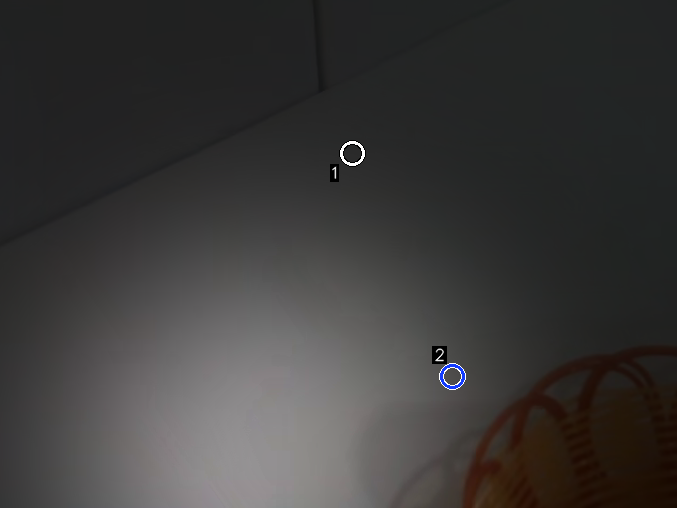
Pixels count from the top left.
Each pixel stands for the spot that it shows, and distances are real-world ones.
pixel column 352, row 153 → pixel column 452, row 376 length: 15.0 cm
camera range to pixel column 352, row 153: 36.2 cm
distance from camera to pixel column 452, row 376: 26.2 cm
